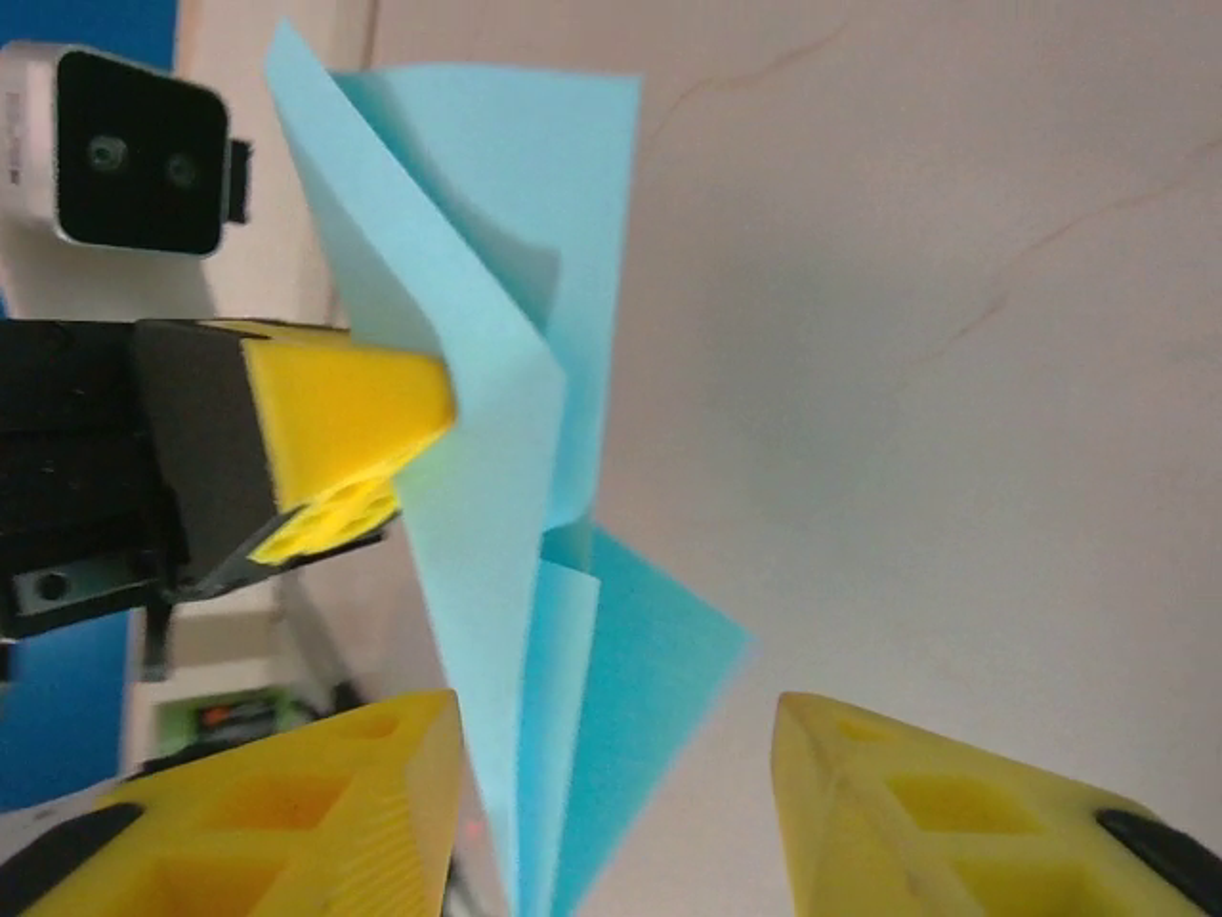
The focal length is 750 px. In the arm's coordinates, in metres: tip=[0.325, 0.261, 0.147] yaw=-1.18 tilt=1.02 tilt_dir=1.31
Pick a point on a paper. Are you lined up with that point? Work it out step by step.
Paper: at (501, 459)
Where the gripper would land if it went straight down: (1076, 630)
Offset right in the image ≈ -0.056 m
Offset up in the image ≈ 0.037 m
Image right, in the arm's axes = (cos(yaw), sin(yaw)) = (cos(-1.18), sin(-1.18)) = (0.381, -0.925)
Image up, in the arm's axes = (-sin(yaw), cos(yaw)) = (0.925, 0.381)
Move = offset right × image right + offset up × image up = -0.056 × (0.381, -0.925) + 0.037 × (0.925, 0.381) = (0.013, 0.066) m
Goal = tip + move = (0.325, 0.261) + (0.013, 0.066) = (0.338, 0.327) m
Distance to move = √(0.013² + 0.066²) = 0.067 m
Lined up (within 0.02 m)? 0.067 ≥ 0.02, so no
